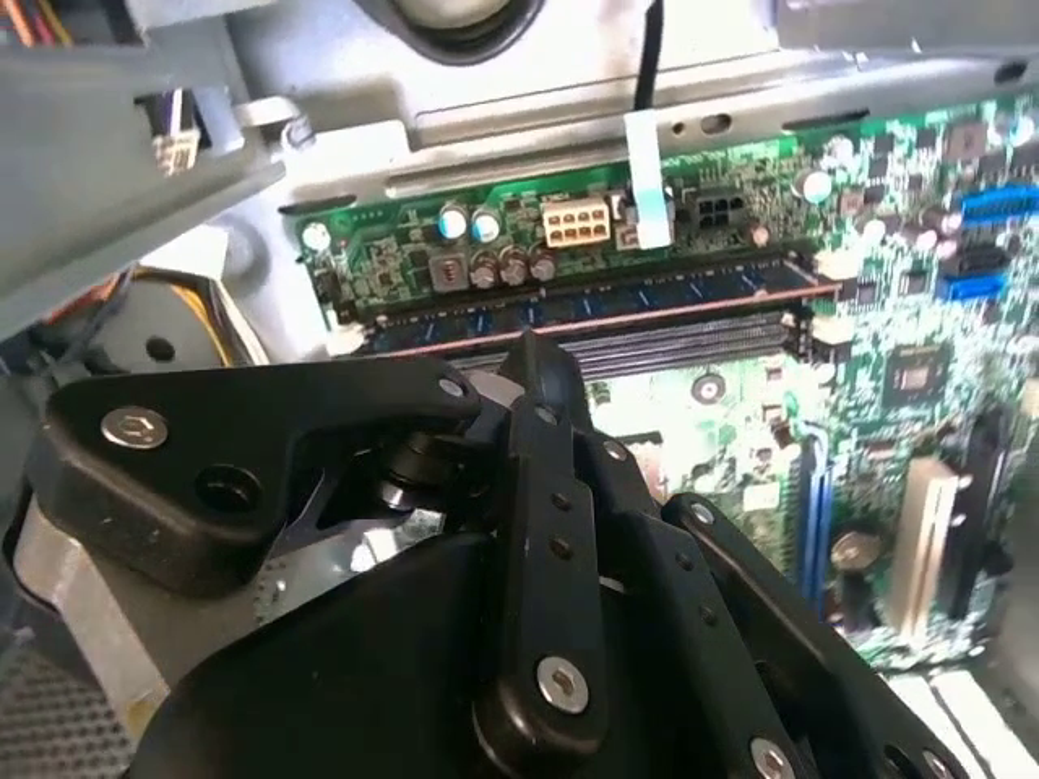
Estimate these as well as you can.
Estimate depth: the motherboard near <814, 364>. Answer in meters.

0.219 meters

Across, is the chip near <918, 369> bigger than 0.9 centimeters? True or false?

true

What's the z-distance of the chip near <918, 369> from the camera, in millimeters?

220 millimeters

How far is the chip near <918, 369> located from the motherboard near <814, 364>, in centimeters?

3.7 centimeters

